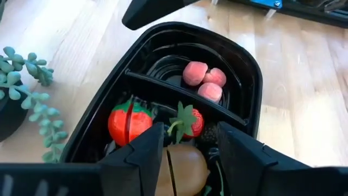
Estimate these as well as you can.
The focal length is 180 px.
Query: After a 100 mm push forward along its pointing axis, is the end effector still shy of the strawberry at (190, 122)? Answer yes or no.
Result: no
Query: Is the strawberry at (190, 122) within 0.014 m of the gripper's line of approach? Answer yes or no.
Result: no
